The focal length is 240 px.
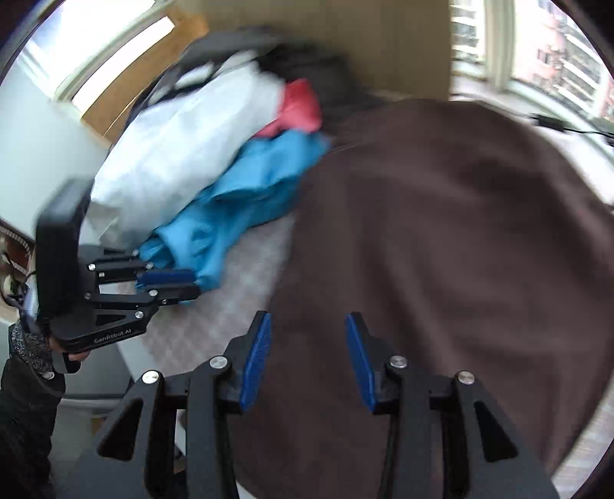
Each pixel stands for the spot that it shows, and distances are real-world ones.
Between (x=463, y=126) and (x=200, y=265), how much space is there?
338 millimetres

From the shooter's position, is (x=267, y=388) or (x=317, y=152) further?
(x=317, y=152)

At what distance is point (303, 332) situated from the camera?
18.9 centimetres

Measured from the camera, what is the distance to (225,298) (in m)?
0.228

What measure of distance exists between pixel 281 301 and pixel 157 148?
19.9cm

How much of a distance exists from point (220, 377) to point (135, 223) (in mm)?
207

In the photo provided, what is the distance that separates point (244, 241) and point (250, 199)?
49mm

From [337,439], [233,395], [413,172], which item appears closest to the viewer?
[233,395]

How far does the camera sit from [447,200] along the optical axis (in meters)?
0.184

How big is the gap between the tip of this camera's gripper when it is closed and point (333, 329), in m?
0.059

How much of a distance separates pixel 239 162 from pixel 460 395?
25.1cm

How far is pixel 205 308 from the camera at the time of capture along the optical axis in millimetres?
231

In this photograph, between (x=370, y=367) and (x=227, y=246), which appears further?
(x=227, y=246)

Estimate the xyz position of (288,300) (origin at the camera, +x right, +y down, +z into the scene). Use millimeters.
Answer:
(-16, 39, 205)

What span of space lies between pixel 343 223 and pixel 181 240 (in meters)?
0.157

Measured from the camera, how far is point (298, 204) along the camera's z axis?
239 millimetres

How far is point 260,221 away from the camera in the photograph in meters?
0.245

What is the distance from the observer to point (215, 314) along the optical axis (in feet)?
0.736

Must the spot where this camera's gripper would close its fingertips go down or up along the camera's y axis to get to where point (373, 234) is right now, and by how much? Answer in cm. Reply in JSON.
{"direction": "up", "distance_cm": 5.5}

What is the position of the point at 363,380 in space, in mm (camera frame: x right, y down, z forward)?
(22, 48, 81)

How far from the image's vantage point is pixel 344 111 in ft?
0.883

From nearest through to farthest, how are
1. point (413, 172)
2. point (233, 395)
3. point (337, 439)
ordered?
point (233, 395) → point (337, 439) → point (413, 172)

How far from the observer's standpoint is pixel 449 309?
15.4cm

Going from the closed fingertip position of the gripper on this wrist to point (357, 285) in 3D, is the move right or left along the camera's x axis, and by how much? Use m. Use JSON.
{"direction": "right", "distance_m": 0.039}

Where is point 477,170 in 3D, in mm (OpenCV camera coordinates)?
(173, -87, 182)

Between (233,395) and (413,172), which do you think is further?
(413,172)

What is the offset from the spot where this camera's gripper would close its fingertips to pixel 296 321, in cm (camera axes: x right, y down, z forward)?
(-1.1, 1.9, 6.6)
